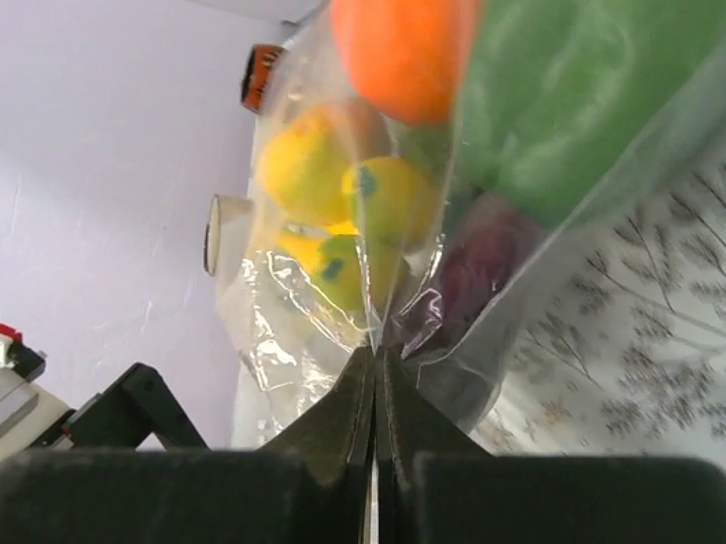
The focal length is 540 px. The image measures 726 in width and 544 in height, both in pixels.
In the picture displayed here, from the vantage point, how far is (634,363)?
0.197 m

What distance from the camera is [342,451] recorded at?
0.249 ft

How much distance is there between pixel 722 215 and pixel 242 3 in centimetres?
73.9

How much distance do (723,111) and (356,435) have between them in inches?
6.69

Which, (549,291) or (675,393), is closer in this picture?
(675,393)

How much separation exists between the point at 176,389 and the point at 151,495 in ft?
3.094

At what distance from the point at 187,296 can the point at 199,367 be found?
0.126 meters

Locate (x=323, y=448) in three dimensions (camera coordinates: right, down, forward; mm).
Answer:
(-6, 26, 78)

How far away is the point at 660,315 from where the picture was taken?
0.620 feet

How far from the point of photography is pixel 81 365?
2.760 ft

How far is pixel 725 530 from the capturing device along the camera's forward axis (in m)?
0.029

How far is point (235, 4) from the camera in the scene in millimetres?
771

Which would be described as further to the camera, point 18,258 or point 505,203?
point 18,258

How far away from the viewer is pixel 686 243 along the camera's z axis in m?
0.182

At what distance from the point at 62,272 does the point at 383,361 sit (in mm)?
811

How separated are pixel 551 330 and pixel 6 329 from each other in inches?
11.60

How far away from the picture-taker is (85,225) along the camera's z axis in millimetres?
801

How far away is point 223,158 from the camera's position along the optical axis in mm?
850

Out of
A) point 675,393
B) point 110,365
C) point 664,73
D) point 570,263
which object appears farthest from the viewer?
point 110,365

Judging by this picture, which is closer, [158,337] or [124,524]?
[124,524]

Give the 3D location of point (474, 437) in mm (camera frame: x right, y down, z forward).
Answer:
(59, 89, 283)

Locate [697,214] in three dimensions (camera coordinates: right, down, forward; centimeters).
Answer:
(11.5, -2.0, 18.0)

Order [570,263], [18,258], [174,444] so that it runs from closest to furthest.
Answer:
[570,263], [174,444], [18,258]
